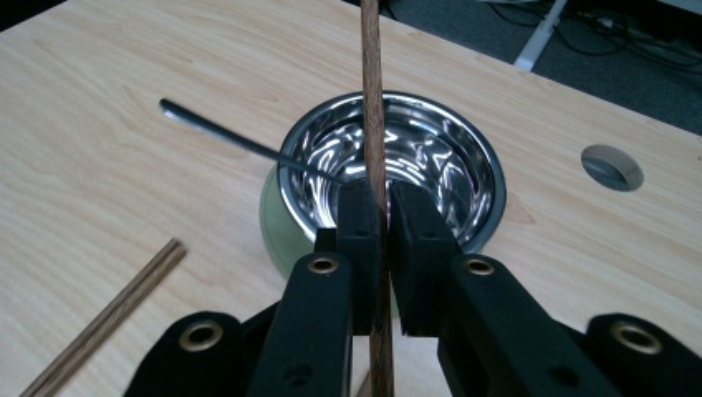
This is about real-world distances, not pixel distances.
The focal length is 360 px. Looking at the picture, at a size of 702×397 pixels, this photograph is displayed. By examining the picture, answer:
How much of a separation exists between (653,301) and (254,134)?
0.309 metres

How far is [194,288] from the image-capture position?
0.222m

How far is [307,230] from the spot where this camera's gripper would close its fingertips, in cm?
8.6

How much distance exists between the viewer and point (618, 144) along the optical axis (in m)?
0.313

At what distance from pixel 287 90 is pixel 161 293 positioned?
7.81 inches

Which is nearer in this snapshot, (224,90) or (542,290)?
(542,290)

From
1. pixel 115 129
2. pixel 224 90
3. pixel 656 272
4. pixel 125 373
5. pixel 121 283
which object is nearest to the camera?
pixel 125 373

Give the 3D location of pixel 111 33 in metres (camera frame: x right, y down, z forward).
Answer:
(-0.239, -0.165, 0.357)

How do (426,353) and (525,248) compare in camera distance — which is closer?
(426,353)

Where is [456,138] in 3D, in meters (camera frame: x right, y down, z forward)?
(0.072, -0.041, 0.245)

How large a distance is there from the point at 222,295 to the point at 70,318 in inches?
3.42

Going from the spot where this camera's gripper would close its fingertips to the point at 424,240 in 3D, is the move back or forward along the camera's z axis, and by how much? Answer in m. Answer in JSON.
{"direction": "back", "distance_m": 0.038}

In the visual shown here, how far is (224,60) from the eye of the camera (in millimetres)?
344

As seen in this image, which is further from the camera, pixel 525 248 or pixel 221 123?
pixel 221 123

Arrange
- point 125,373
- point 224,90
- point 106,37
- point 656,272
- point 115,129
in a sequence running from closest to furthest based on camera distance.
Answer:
point 125,373 → point 656,272 → point 115,129 → point 224,90 → point 106,37

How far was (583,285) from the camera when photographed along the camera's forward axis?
23.9cm

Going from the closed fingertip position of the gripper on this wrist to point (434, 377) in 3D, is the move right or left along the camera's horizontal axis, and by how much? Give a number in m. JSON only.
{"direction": "right", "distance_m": 0.039}

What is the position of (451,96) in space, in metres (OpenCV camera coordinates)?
(0.094, -0.094, 0.334)

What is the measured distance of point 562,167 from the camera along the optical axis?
0.295 m

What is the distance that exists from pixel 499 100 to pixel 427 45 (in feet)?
0.323

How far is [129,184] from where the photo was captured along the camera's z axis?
0.858 ft

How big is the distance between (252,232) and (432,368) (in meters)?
0.142

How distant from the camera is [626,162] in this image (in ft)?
1.012

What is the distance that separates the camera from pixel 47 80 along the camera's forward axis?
316mm

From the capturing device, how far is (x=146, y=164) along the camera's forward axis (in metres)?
0.272

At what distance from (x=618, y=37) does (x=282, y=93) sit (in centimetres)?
187.2

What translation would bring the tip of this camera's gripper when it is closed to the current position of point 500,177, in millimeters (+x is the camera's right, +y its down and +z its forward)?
(82, -19, 105)
